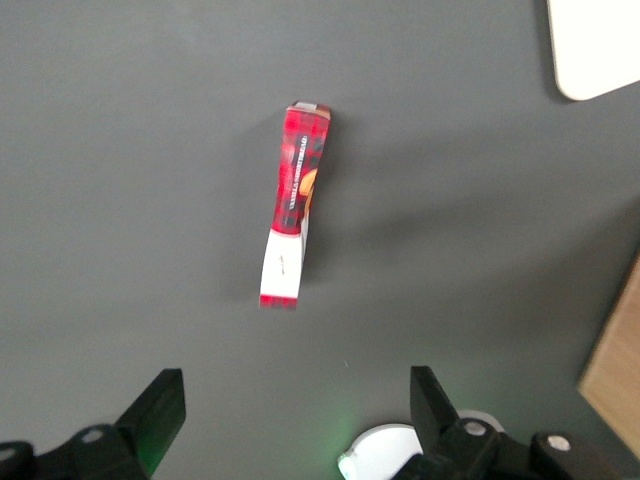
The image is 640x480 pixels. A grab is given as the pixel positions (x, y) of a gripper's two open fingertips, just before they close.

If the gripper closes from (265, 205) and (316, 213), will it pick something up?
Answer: Yes

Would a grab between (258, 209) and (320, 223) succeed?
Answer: Yes

